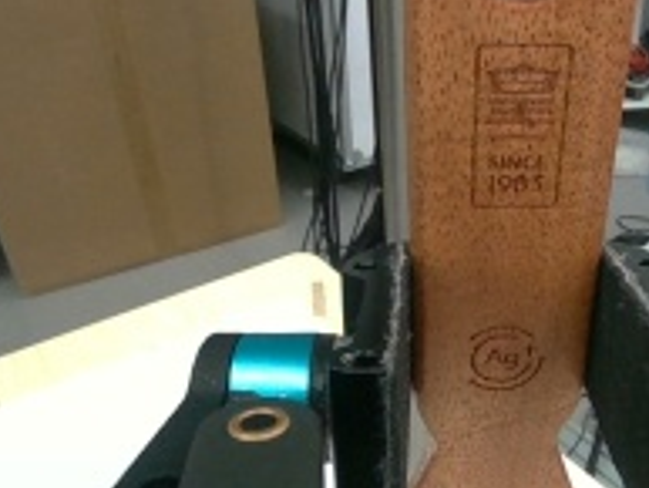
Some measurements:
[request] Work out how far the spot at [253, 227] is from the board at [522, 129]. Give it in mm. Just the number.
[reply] 2167
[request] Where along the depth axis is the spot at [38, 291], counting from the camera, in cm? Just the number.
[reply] 206.1
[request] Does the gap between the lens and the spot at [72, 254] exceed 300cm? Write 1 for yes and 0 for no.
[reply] 0
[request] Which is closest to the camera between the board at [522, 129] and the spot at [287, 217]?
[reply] board at [522, 129]
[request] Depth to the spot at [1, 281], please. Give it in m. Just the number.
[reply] 2.127
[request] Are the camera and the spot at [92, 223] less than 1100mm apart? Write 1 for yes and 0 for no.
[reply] 0
